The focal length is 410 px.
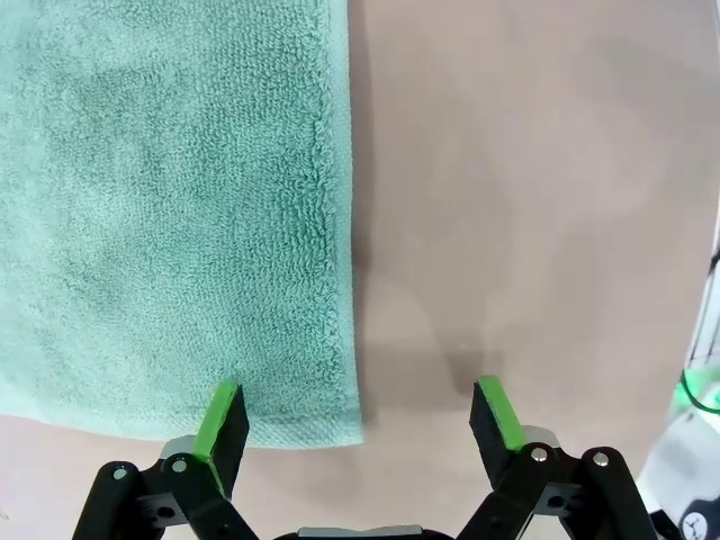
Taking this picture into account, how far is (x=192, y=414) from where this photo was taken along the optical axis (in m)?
0.156

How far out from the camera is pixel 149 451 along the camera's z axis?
166 mm

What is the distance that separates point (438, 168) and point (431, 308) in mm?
48

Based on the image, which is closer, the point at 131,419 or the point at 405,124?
the point at 405,124

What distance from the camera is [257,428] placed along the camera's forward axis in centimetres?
15.7

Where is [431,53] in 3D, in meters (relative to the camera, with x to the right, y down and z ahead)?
(0.022, -0.068, 0.110)

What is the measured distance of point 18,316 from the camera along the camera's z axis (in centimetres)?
14.3

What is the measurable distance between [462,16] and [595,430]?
0.588ft

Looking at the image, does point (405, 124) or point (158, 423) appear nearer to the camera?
point (405, 124)

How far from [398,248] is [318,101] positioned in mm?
53

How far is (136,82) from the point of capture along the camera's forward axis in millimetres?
112

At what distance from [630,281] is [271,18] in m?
0.157

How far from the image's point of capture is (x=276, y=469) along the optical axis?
16.6cm

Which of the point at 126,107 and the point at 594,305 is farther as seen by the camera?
the point at 594,305

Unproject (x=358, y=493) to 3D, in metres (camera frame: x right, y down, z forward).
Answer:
(0.000, 0.100, 0.171)

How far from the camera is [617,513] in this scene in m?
0.066

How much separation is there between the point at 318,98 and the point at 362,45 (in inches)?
0.84

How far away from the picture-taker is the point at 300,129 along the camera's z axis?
118mm

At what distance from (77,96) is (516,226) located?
16.2 cm

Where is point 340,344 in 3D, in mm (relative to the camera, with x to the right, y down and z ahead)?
(-7, 24, 143)

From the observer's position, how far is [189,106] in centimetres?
11.5
